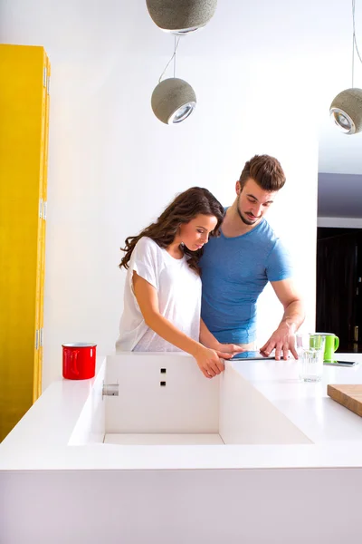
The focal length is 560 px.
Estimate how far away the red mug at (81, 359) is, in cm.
146.3
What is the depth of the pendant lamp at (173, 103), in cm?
231.2
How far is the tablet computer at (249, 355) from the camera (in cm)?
218.0
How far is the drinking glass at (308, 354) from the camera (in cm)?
145.3
